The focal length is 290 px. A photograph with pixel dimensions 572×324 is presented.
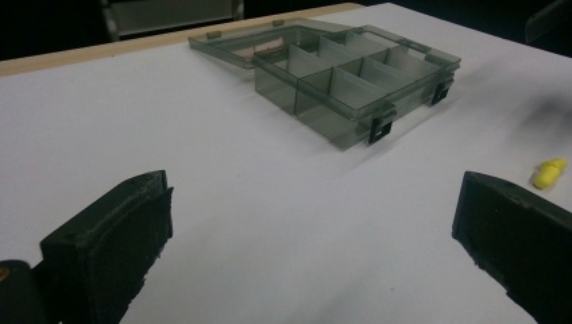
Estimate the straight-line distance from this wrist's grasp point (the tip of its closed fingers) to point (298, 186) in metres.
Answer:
0.106

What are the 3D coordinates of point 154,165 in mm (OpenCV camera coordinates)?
(-101, 2, 223)

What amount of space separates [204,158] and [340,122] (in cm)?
11.7

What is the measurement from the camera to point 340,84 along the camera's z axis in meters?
0.280

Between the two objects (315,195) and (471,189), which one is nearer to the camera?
(471,189)

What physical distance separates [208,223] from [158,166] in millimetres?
68

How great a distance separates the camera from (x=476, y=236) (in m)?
0.081

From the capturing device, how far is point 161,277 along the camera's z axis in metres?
0.161

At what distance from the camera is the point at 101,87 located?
296 millimetres

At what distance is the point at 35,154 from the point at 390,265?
266 mm

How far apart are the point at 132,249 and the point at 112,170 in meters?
0.175

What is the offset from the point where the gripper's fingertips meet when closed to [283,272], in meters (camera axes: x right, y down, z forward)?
(-0.011, 0.056, 0.056)

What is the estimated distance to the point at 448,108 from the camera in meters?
0.324

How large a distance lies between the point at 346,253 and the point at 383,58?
0.791 ft

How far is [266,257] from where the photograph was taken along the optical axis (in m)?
0.175

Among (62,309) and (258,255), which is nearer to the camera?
(62,309)

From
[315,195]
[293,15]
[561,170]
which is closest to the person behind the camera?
[315,195]

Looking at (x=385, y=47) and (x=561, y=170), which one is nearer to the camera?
(x=561, y=170)

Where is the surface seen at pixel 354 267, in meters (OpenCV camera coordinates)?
(0.040, 0.063, 0.174)

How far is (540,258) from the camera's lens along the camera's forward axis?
65mm

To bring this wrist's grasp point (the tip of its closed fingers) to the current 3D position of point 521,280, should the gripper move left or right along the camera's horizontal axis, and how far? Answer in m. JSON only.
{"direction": "right", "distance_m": 0.047}

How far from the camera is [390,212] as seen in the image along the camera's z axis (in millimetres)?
208

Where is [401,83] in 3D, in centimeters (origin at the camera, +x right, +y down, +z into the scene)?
(11.3, -7.8, 28.7)

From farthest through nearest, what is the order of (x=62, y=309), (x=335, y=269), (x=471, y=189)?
(x=335, y=269) → (x=471, y=189) → (x=62, y=309)

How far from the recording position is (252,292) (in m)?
0.159

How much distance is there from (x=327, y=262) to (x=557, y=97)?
399mm

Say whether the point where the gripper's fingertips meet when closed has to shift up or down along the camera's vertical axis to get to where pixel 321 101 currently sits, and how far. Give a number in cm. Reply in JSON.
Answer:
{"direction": "up", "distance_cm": 5.7}
